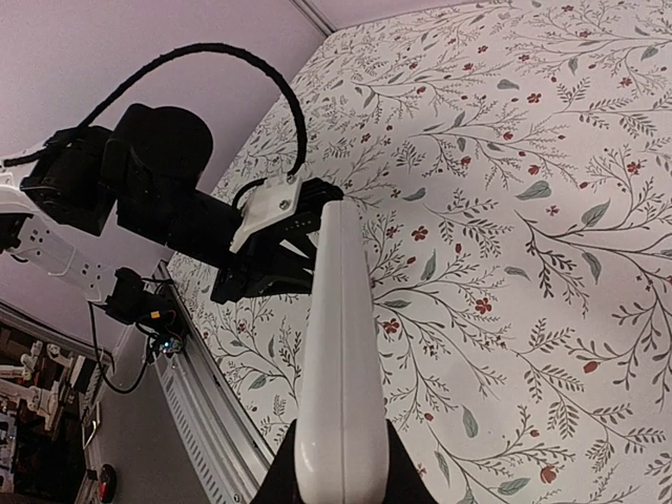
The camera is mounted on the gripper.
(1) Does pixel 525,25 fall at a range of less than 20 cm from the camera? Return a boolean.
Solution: false
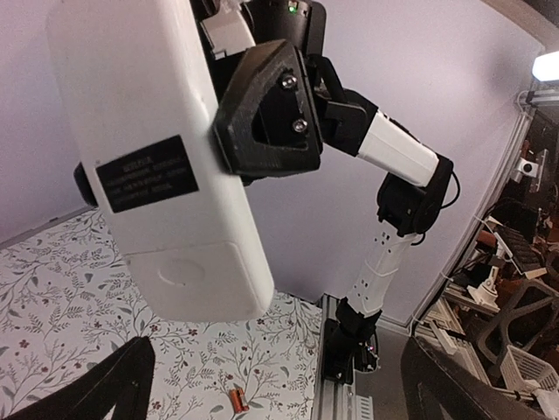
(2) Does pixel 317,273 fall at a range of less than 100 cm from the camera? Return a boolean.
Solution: true
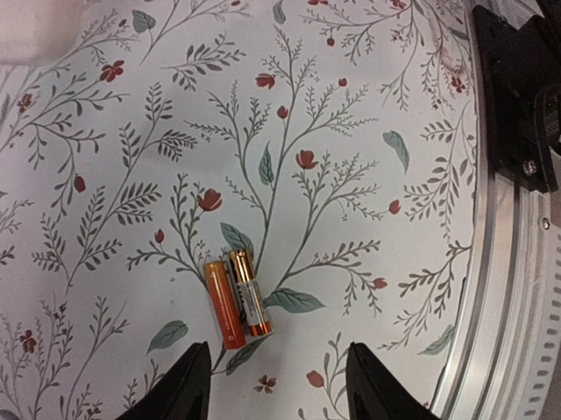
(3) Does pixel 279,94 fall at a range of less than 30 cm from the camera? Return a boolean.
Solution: true
